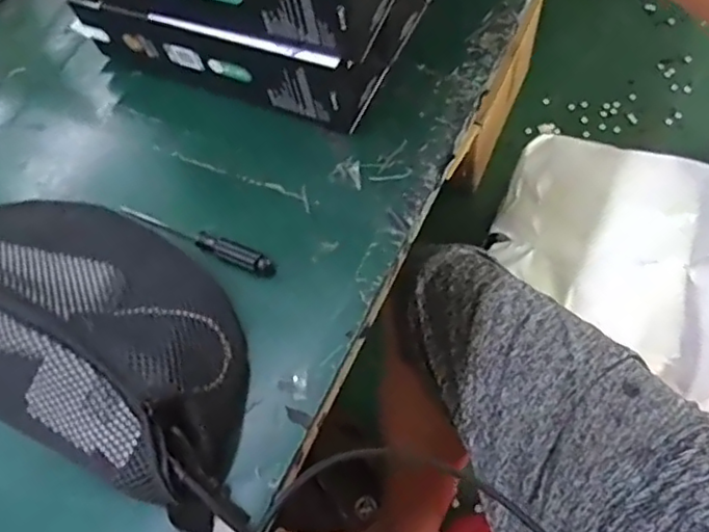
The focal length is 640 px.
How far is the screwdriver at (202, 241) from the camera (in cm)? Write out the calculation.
Opposite edges: (120, 206), (275, 270)
Actual span across the view ≈ 11.8 cm
Span in pixels = √((275 − 120)² + (270 − 206)²) = 168 px
Depth = focal length × actual span ÷ span in pixels = 640 × 11.8 ÷ 168 = 45.0 cm
